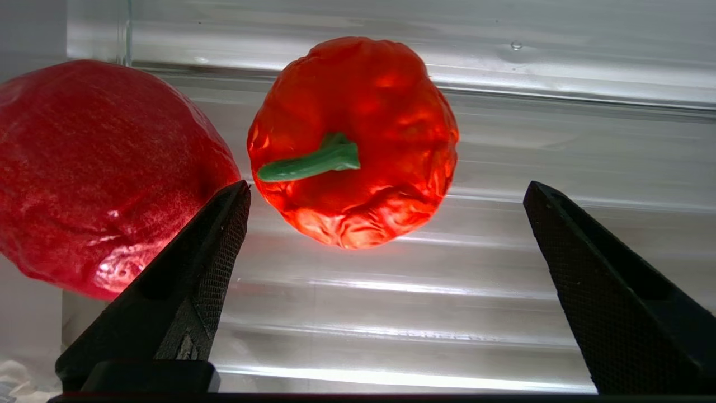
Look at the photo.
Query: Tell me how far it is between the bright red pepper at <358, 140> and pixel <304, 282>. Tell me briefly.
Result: Looks like 4.6 in.
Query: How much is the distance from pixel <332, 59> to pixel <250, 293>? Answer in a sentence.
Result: It comes to 5.6 in.
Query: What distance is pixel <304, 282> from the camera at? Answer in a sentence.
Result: It's roughly 7.8 in from the lens.
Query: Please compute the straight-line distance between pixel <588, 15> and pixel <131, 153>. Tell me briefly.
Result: About 8.4 in apart.
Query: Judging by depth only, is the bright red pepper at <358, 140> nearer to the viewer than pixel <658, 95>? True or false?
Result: True.
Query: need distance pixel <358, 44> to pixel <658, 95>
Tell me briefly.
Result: roughly 6.8 in
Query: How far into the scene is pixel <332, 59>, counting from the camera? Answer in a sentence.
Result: It's 4.2 in away.
